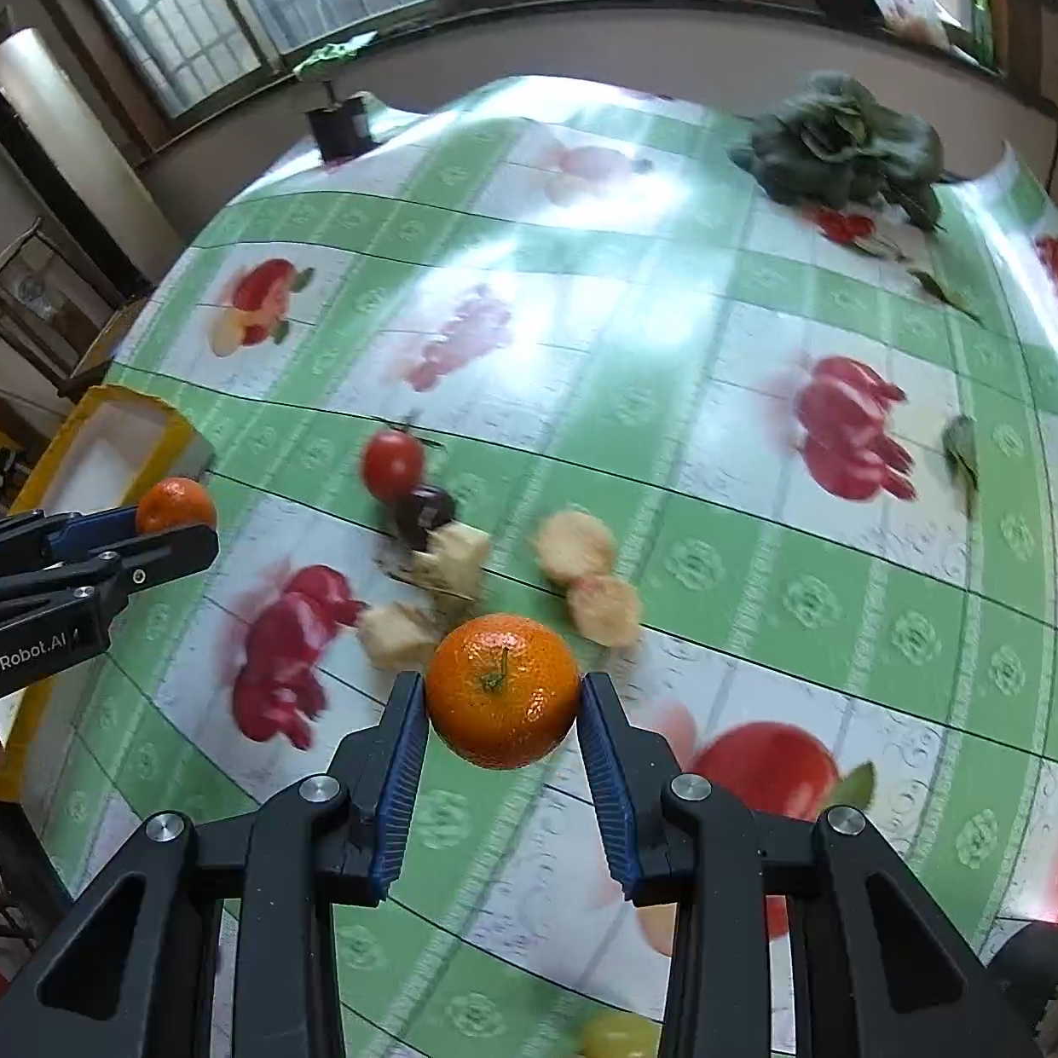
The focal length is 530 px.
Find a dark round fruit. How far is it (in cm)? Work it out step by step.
Position in the image: (424, 509)
Edge pixels: (399, 537), (445, 490)
Size in the image = √((445 − 399)² + (537 − 490)²) = 66 px
Actual size ≈ 2.7 cm
Depth = focal length × actual size / size in the image = 530 × 2.7 / 66 = 21.7 cm
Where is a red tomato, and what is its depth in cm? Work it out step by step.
Position in the image: (391, 463)
Edge pixels: (387, 503), (397, 429)
Size in the image = √((397 − 387)² + (503 − 429)²) = 75 px
Actual size ≈ 3.4 cm
Depth = focal length × actual size / size in the image = 530 × 3.4 / 75 = 24.0 cm
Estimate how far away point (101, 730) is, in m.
0.24
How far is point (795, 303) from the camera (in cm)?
23.9
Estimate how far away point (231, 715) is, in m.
0.22
